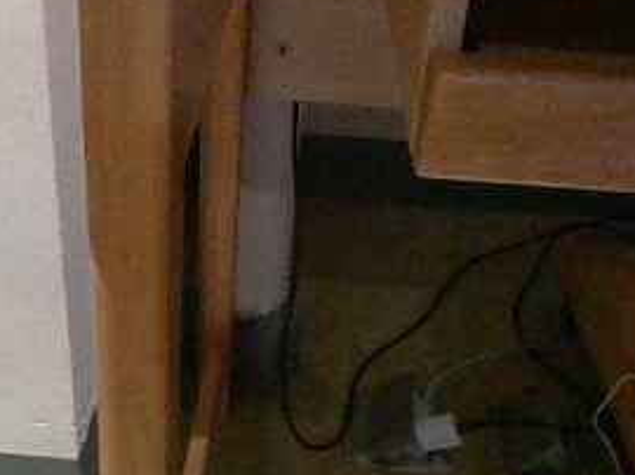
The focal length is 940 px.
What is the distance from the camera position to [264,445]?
41.78 inches

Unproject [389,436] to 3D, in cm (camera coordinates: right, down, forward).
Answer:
(8.0, 22.7, 109.4)

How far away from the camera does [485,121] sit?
353mm

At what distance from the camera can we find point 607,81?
344 millimetres

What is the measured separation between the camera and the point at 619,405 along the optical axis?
3.642ft

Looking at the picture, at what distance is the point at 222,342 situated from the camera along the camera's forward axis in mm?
1029

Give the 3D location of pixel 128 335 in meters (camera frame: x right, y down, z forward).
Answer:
(-0.089, 0.046, 0.436)

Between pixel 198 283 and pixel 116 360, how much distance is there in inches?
21.04

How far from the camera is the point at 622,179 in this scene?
366 millimetres

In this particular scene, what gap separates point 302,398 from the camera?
1131 millimetres

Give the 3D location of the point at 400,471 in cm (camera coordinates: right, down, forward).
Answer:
(8.9, 25.7, 105.3)

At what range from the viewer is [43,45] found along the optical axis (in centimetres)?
66.0

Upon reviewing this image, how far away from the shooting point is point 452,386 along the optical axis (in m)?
1.18
